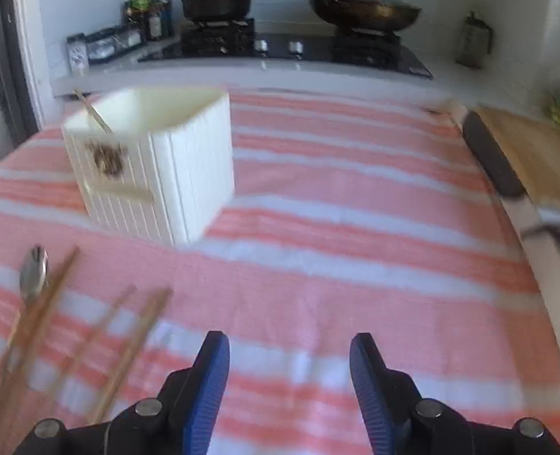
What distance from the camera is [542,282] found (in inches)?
11.38

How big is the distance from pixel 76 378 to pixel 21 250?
211mm

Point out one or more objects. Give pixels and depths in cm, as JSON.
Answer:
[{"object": "spoon", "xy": [32, 277], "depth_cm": 29.4}, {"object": "chopsticks", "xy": [134, 347], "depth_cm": 26.2}, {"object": "wooden cutting board", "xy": [553, 159], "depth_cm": 39.4}]

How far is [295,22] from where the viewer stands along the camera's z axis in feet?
3.704

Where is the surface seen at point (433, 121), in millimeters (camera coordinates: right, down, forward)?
(310, -218, 648)

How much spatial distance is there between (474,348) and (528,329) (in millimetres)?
71

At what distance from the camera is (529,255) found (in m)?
0.322

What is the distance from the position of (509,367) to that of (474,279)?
105 millimetres

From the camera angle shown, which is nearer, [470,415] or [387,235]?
[470,415]

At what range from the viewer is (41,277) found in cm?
30.1

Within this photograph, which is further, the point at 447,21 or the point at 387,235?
the point at 447,21

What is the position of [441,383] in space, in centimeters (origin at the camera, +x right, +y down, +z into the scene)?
(12.6, 12.1, 23.6)

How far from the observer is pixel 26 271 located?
294 mm

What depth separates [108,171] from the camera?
0.317m

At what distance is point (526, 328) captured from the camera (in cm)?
26.8

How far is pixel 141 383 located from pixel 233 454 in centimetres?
9.0

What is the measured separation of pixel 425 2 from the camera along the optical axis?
3.206 ft

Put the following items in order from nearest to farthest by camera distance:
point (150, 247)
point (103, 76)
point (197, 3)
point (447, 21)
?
1. point (150, 247)
2. point (103, 76)
3. point (197, 3)
4. point (447, 21)
